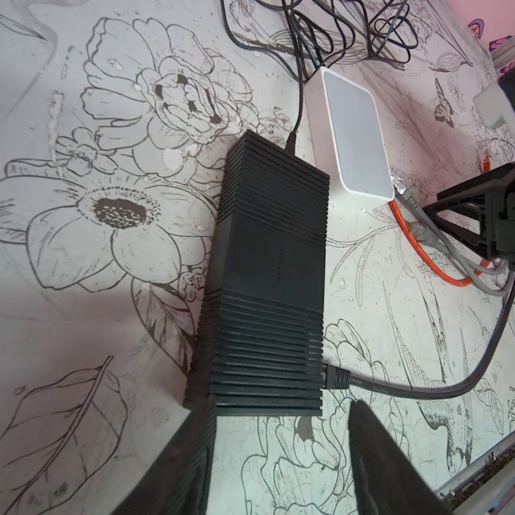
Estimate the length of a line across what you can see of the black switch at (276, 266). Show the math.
Physical size ≈ 13.8 cm
Endpoints: (250, 415), (296, 157)
Apparent size = √((296 - 250)² + (415 - 157)²) = 262 px
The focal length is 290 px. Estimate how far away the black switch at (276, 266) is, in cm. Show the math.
Depth = focal length · physical size / apparent size = 290 · 13.8 / 262 = 15.3 cm
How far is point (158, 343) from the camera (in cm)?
13.9
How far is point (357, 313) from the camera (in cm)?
22.3
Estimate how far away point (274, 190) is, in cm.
16.9
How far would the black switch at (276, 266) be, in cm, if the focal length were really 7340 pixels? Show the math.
Depth = focal length · physical size / apparent size = 7340 · 13.8 / 262 = 386.6 cm
